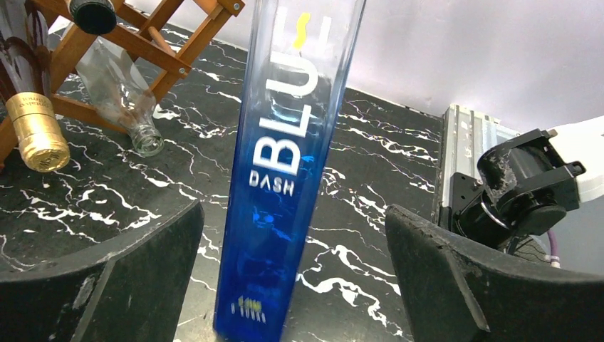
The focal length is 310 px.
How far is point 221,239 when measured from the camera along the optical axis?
345mm

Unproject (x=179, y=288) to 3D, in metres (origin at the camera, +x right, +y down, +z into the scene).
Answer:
(-0.047, 0.046, 0.122)

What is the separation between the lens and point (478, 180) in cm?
46.0

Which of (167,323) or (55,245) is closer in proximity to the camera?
(167,323)

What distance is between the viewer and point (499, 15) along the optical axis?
468 millimetres

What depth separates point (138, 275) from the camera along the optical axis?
91 millimetres

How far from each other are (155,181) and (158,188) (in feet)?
0.041

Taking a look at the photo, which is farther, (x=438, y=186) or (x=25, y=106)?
(x=438, y=186)

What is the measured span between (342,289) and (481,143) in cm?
38.8

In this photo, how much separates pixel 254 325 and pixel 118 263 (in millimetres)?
179

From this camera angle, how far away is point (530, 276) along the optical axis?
0.210 ft

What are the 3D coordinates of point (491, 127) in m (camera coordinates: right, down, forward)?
(0.367, -0.086, 0.573)

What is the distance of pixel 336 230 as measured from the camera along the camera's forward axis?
37.8cm

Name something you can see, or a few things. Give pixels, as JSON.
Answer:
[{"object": "tall blue glass bottle", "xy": [285, 163]}]

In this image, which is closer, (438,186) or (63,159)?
(63,159)

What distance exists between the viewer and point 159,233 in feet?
0.346

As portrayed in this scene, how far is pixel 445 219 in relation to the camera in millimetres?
417

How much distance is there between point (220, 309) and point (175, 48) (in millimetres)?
510
